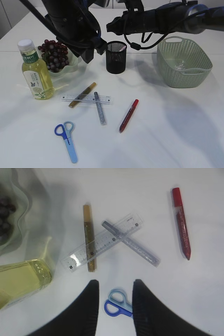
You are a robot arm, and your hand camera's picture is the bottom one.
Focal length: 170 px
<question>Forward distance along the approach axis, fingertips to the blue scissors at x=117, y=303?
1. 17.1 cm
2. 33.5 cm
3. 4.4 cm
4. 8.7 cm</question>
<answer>1</answer>
